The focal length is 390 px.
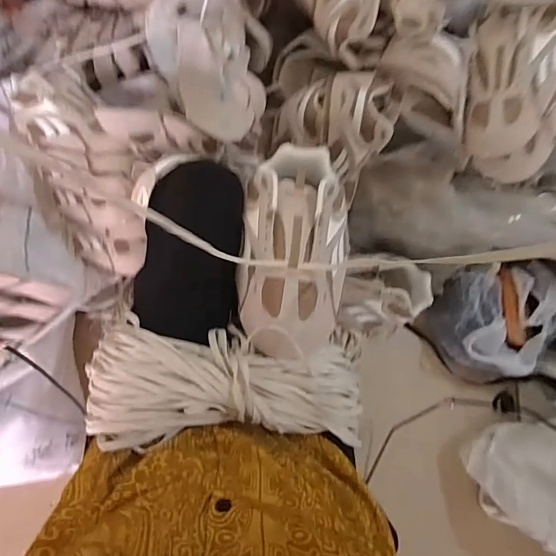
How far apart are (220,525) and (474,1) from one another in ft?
2.68

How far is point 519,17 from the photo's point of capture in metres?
0.63

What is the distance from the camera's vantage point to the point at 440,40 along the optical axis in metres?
0.62

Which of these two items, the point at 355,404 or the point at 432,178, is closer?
the point at 355,404

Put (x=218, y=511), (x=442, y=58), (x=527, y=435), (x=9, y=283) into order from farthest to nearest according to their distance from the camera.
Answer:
(x=527, y=435) > (x=442, y=58) > (x=9, y=283) > (x=218, y=511)

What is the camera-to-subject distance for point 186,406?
380mm

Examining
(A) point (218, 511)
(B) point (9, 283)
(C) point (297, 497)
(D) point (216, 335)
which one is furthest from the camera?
(B) point (9, 283)

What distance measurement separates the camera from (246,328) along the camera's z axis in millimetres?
442

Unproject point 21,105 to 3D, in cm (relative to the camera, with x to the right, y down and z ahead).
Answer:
(-44.8, -30.0, 63.8)

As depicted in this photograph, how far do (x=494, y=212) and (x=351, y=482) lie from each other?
579 mm

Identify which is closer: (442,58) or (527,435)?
(442,58)

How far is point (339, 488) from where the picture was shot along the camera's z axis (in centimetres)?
39.8

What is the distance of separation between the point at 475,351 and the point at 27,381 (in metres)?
0.80

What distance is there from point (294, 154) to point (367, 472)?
61.5 cm

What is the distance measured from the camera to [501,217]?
75.8 centimetres

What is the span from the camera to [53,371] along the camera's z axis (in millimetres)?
643

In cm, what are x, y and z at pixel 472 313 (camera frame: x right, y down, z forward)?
(35.8, 6.7, 78.7)

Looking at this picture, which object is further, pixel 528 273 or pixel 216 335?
pixel 528 273

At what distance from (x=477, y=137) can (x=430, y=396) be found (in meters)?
0.50

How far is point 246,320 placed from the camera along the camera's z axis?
445mm

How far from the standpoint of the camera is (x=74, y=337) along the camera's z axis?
2.380ft

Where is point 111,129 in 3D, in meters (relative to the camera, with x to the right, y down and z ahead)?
(-0.252, -0.223, 0.567)

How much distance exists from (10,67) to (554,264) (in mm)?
1113
